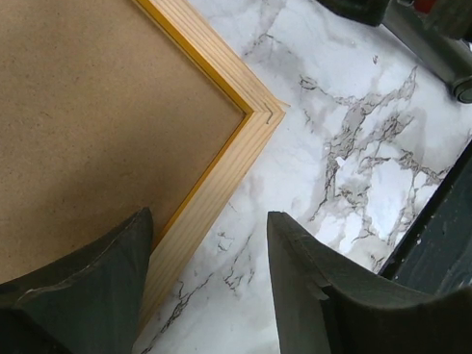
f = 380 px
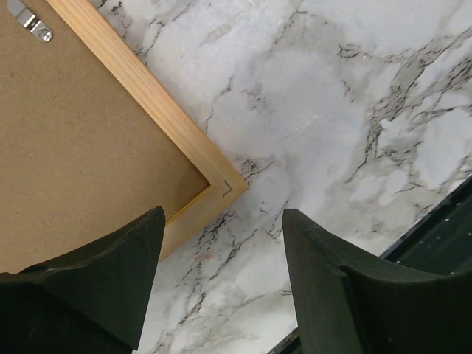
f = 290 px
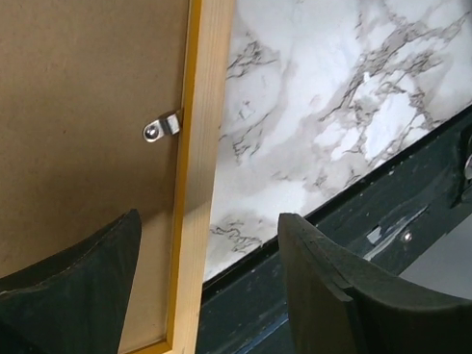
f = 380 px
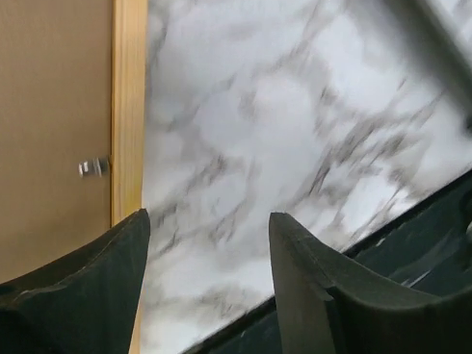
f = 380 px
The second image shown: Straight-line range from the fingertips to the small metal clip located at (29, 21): 13.7cm.
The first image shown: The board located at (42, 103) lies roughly 7.7cm from the fingertips.
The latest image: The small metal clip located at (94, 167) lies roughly 8.1cm from the fingertips.
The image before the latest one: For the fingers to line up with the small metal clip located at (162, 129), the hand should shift 2.1cm left.
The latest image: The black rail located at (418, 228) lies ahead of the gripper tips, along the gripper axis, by 9.6cm.
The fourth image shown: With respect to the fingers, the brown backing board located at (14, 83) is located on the left.
